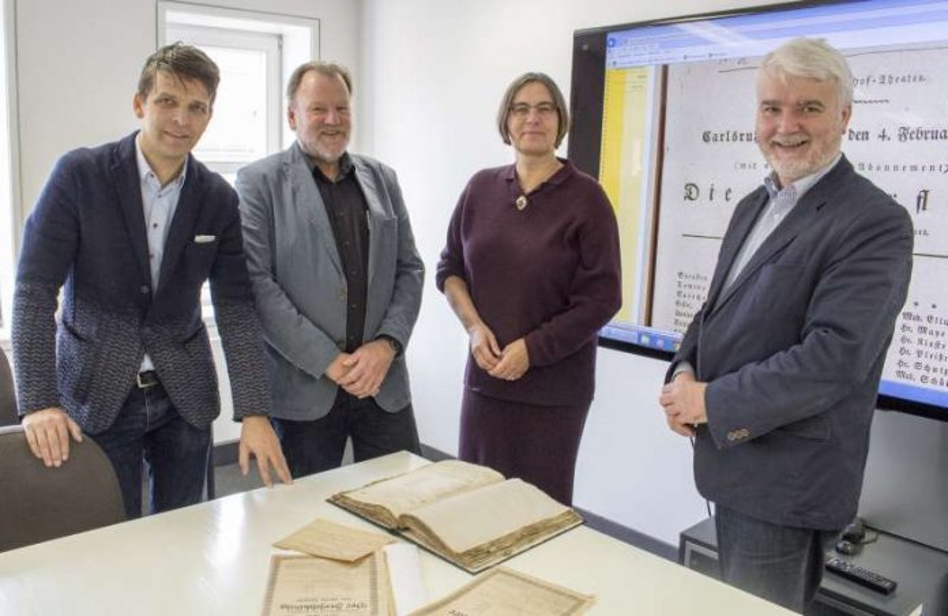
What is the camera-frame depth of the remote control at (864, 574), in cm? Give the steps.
Opposite edges: (826, 562), (895, 590)
Real size parallel to the image plane ≈ 18.7 cm
Apparent size = √((895 − 826)² + (590 − 562)²) = 74 px
Focal length ≈ 800 px
Depth = focal length × real size / apparent size = 800 × 18.7 / 74 = 202.2 cm
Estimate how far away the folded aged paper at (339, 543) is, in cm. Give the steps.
Opposite edges: (274, 545), (391, 539)
Real size parallel to the image plane ≈ 20.4 cm
Apparent size = √((391 − 274)² + (545 − 539)²) = 117 px
Depth = focal length × real size / apparent size = 800 × 20.4 / 117 = 139.5 cm
